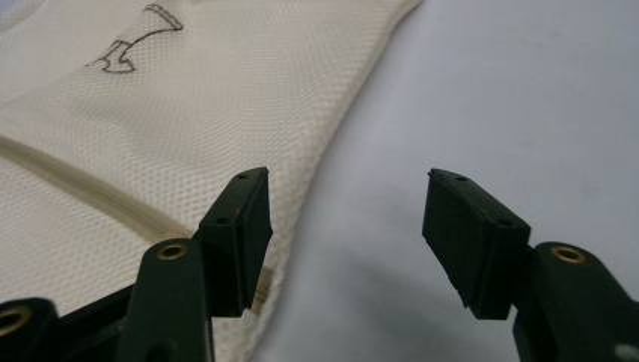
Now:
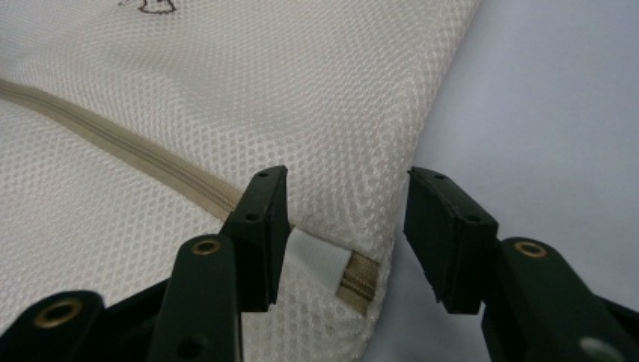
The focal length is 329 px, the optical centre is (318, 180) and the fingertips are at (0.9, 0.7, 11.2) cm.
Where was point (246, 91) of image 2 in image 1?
[185, 135]
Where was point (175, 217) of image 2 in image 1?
[112, 242]
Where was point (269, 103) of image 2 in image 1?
[201, 145]
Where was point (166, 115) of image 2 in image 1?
[113, 156]
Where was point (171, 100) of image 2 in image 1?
[119, 144]
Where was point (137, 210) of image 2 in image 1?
[80, 237]
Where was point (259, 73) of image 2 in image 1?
[198, 121]
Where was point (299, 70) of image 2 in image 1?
[228, 117]
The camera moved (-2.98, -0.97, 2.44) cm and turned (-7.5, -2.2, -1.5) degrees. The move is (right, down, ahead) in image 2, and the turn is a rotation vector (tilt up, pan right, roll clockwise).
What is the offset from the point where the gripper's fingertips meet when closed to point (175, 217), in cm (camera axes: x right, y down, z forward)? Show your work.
In image 1: (112, 242)
Lens distortion: small
Corrected for the turn = (112, 242) rotated by (7.5, 2.2, 1.5) degrees = (131, 192)
Parallax in x = 131 - 175 = -44 px
Pixels from centre = 131 - 318 = -187 px
Depth = (focal length × move right - pixels from centre × move ahead) / parallax = (329 × (-2.98) - (-187) × 2.44) / (-44) = (-980.42 - (-456.28)) / (-44) = -524.14 / (-44) = 11.9 cm
Right of the camera = (x - centre x) × depth / focal length = (175 - 318) × 11.9 / 329 = -5.2 cm
Down from the camera = (y - centre y) × depth / focal length = (217 - 180) × 11.9 / 329 = 1.3 cm
From the fingertips = (right, down, depth) - fingertips = (-5.2, 1.3, 11.9) - (0.9, 0.7, 11.2) = (-6.1, 0.6, 0.7) cm
Between the fingers? no
